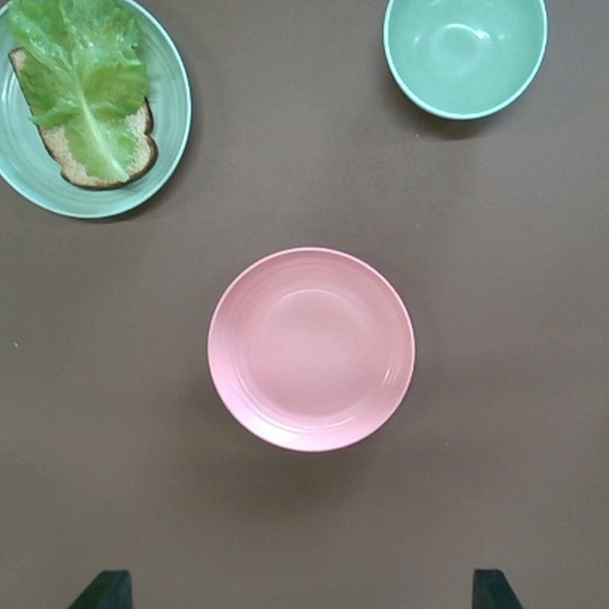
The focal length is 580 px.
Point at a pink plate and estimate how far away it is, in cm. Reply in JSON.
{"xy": [311, 350], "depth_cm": 57.5}
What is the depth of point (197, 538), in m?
0.618
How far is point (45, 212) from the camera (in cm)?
55.9
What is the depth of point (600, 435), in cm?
58.7
